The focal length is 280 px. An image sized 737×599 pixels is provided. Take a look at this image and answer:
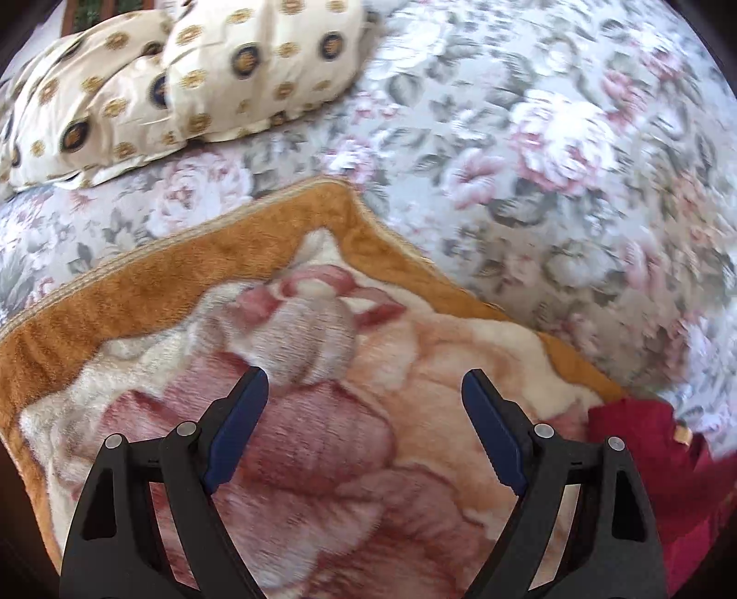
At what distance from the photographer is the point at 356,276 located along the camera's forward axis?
280mm

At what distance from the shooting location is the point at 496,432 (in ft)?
0.253

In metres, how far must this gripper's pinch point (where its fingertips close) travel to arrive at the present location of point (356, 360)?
0.072

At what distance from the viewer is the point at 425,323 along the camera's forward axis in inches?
8.63

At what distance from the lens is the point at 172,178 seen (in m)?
0.212

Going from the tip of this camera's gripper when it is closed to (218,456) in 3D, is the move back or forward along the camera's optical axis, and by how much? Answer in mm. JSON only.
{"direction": "back", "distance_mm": 67}

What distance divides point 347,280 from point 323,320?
2.95 inches

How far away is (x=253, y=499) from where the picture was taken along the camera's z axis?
4.54 inches

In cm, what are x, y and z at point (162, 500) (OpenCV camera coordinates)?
(-11.3, 11.1, 9.9)

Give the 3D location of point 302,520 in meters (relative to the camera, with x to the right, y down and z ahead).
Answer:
(-0.031, 0.109, 0.108)

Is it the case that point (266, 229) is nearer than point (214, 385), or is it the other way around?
point (214, 385)

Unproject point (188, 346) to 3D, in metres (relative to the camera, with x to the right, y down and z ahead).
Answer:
(-0.138, 0.035, 0.189)

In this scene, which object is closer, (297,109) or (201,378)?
(201,378)

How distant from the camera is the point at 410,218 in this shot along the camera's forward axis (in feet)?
0.991

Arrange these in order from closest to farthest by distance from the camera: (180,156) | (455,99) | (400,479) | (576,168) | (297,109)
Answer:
(400,479)
(576,168)
(180,156)
(455,99)
(297,109)

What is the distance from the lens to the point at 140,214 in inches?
7.48

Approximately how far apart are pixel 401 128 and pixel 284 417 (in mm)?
303

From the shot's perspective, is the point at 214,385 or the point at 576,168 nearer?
the point at 214,385

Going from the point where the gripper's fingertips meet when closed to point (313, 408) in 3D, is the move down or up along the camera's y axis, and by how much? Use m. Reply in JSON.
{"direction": "down", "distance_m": 0.033}

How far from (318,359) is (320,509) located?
103mm

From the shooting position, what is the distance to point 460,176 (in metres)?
0.258

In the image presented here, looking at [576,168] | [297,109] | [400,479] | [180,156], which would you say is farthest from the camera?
[297,109]

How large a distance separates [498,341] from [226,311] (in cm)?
22.7

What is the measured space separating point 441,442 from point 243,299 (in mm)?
192

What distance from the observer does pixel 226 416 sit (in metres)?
0.076

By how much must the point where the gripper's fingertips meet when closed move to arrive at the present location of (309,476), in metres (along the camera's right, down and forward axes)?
(-0.030, 0.061, 0.003)

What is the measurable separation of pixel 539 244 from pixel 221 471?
0.287m
